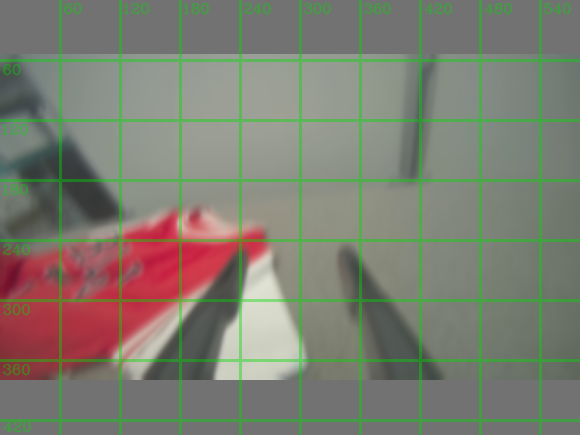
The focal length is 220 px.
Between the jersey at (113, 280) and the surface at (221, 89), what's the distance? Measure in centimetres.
Close to 45.8 centimeters.
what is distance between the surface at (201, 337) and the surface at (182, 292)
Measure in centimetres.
Straight line: 17.6 centimeters.
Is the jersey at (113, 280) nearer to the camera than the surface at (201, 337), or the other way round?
Looks like the surface at (201, 337).
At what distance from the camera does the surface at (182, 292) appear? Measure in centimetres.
Around 21.8 centimeters.
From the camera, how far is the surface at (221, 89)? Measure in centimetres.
It's roughly 51.7 centimeters from the lens.
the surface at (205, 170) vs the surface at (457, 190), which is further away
The surface at (205, 170) is further.
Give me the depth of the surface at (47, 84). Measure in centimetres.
I'd estimate 52.8 centimeters.
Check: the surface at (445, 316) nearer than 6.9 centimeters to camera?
no
